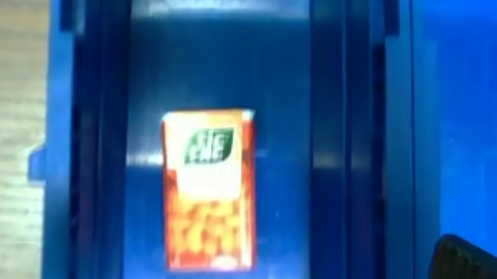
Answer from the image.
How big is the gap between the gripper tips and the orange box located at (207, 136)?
Roughly 67 millimetres

